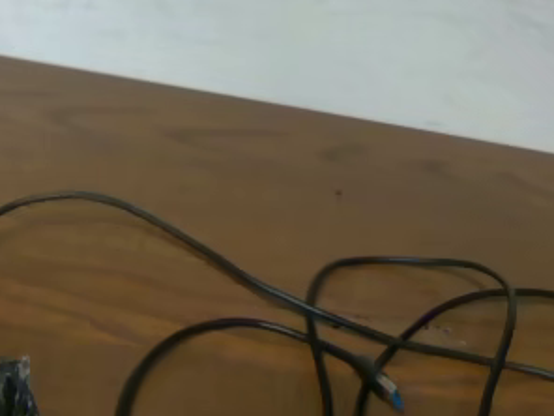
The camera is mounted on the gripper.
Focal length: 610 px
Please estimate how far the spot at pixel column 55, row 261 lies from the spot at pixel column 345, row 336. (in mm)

Close to 177 mm.

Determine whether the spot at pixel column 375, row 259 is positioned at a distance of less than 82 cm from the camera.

Yes

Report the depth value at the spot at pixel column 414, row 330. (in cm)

The depth is 35.4 cm.

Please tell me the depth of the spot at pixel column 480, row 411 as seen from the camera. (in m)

Depth: 0.309 m.

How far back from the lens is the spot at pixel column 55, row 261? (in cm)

I'd say 37.1 cm.

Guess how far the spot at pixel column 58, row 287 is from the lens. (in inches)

About 13.9 in from the camera.

